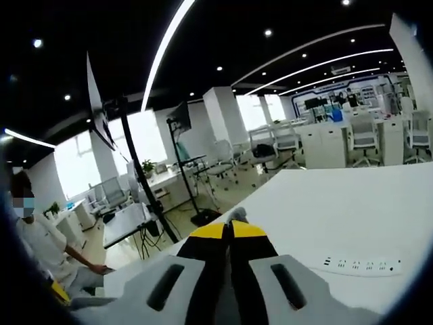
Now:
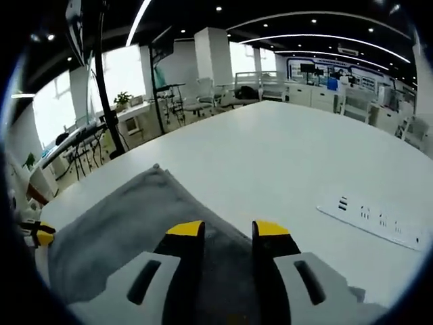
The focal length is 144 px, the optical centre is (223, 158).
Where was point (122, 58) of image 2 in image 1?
[139, 122]
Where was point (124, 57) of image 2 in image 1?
[141, 122]
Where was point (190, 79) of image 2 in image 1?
[207, 140]
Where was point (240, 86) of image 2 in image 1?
[256, 144]
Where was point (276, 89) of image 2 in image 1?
[289, 139]
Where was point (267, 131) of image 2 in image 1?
[285, 215]
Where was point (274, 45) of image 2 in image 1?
[276, 89]
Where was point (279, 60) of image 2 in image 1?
[285, 101]
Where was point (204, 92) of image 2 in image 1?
[224, 154]
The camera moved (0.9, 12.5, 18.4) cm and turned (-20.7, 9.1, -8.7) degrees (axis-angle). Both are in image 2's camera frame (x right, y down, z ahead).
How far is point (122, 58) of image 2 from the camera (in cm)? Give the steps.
In image 1: (139, 122)
Lens distortion: too large to triangulate
Estimated depth ≈ 260.0 cm
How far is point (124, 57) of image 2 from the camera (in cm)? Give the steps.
In image 1: (141, 122)
Lens distortion: too large to triangulate
Estimated depth ≈ 263.4 cm
